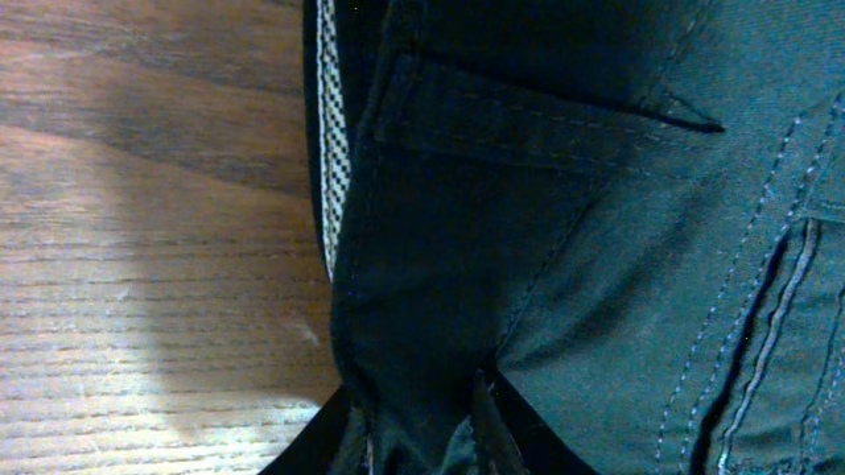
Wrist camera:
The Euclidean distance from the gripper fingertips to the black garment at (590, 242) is 5.0 centimeters.
